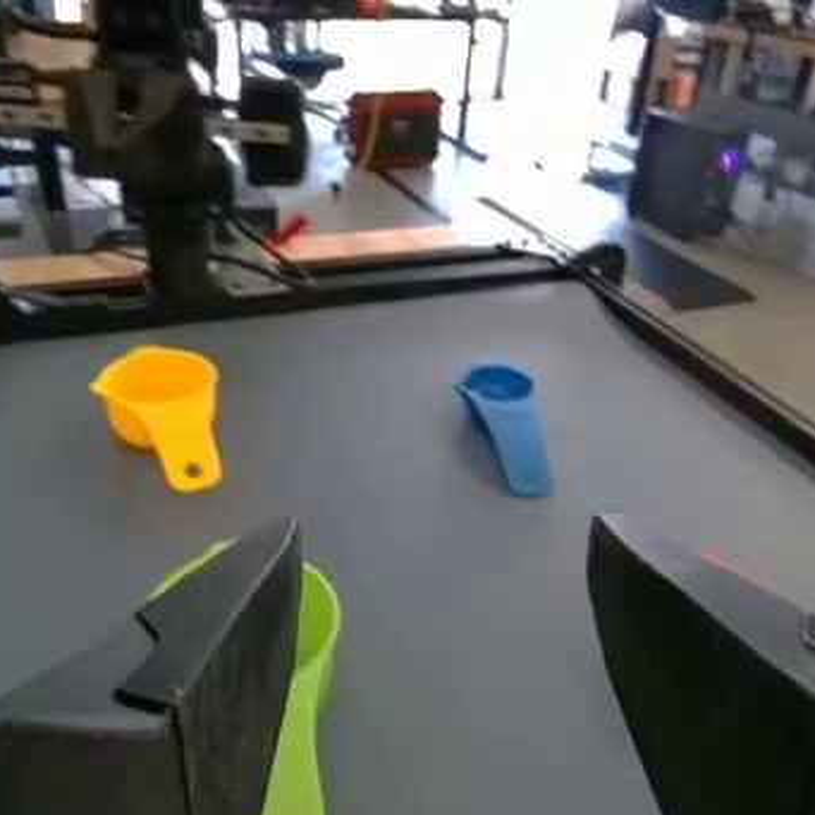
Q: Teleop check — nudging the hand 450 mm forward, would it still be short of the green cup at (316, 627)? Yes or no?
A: no
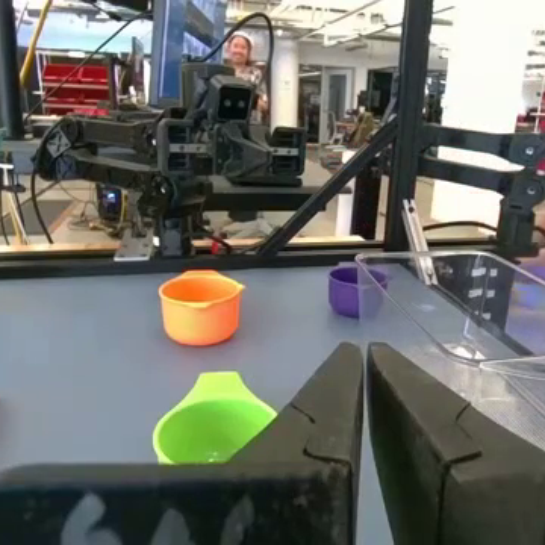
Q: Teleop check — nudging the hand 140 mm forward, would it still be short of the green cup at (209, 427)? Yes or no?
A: yes
